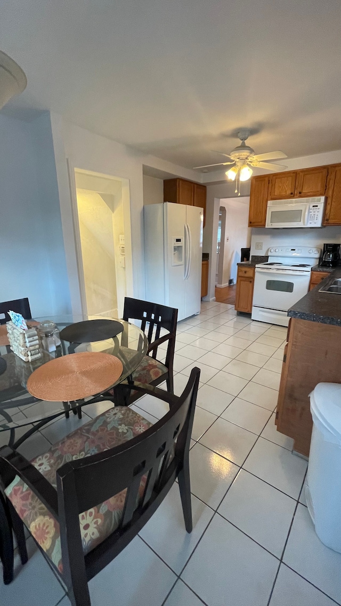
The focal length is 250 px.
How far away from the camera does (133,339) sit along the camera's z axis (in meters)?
1.68

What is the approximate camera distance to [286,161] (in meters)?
3.80

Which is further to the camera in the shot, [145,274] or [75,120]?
[145,274]

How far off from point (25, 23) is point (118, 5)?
1.73 ft

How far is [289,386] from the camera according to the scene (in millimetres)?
1501

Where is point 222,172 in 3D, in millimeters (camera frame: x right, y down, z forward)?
(889, -2230, 4289)

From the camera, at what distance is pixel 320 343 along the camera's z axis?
4.43 ft

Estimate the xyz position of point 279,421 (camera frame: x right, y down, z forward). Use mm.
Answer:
(696, 753, 1592)

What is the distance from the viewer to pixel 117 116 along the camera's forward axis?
2.34 m

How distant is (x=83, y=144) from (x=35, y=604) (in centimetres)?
330

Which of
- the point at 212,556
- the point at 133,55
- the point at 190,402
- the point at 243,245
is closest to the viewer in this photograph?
the point at 190,402

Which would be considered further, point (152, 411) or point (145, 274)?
point (145, 274)

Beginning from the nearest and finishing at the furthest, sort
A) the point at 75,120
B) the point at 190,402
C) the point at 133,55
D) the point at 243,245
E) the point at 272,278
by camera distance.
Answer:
1. the point at 190,402
2. the point at 133,55
3. the point at 75,120
4. the point at 272,278
5. the point at 243,245

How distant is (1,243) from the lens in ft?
7.97

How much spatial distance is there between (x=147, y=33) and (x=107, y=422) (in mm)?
2089

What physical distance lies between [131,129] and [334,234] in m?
3.14

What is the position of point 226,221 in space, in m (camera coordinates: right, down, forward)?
(1.42, -2.07, 6.34)

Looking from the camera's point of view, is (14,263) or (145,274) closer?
(14,263)

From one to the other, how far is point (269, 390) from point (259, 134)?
8.87 ft

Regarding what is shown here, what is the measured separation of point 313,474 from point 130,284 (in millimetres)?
2966

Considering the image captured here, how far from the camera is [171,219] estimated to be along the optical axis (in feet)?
11.1

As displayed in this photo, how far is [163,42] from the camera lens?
4.81 feet

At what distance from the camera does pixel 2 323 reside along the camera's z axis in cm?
187
